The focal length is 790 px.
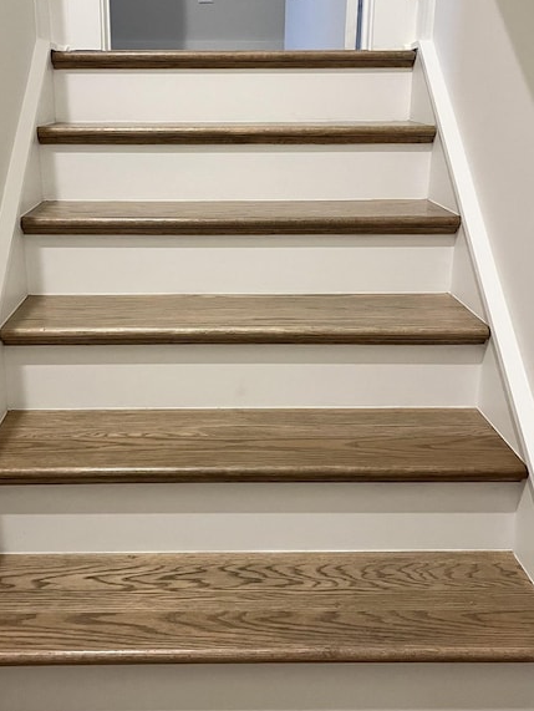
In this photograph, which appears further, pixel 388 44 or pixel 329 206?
pixel 388 44

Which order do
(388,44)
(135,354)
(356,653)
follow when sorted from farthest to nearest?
(388,44)
(135,354)
(356,653)

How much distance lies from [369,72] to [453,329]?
855 millimetres

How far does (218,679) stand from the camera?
4.03 ft

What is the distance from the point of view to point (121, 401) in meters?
1.55

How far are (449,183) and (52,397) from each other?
0.96m

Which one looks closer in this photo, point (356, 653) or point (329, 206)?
point (356, 653)

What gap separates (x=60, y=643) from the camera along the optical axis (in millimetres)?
1182

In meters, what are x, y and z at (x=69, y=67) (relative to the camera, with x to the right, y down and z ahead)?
(-0.51, -0.75, 1.99)

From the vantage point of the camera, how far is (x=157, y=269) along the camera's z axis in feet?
5.53

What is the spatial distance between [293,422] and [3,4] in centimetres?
106

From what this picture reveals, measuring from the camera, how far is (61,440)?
1.42 metres

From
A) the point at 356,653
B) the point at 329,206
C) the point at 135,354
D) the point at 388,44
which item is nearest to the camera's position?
the point at 356,653

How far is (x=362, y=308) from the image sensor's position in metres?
1.64

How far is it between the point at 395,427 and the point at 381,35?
47.3 inches

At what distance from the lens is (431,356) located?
61.2 inches

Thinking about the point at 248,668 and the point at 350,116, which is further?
the point at 350,116

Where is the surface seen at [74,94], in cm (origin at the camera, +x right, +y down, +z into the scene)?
(-50, -68, 201)

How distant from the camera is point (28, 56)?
1.83 metres

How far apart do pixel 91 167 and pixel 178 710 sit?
1175mm

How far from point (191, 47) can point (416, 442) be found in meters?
2.94

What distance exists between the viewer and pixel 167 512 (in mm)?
1375

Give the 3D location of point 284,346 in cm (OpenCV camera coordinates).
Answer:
(3, -2, 152)
